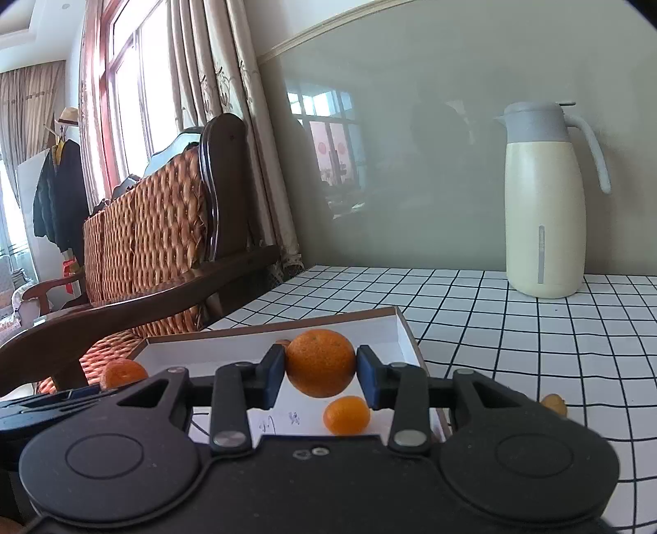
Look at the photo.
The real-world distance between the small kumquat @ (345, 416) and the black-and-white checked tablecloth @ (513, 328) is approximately 9.3 inches.
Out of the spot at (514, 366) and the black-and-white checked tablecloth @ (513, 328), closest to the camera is the spot at (514, 366).
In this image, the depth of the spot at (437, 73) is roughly 17.1 inches.
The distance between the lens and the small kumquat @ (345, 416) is 8.4 inches.
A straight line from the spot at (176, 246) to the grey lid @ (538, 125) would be 30.3 inches long.
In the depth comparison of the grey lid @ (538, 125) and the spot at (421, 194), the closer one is the grey lid @ (538, 125).
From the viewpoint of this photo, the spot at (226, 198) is 25.4 inches away.
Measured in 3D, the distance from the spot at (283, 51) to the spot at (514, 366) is 30.6 inches.
